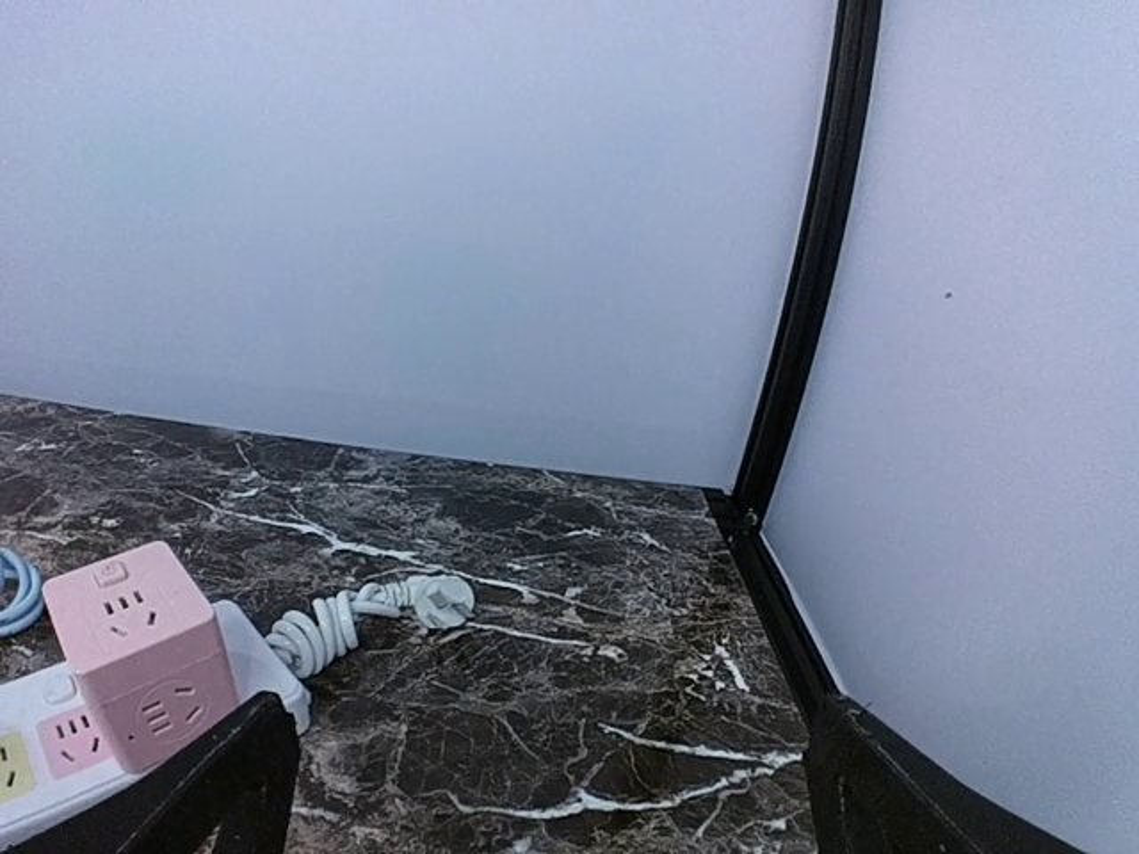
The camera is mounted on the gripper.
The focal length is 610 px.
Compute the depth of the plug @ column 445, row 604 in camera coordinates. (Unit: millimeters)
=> 318 millimeters or so.
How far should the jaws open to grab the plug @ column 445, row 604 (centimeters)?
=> Around 3.4 centimeters across.
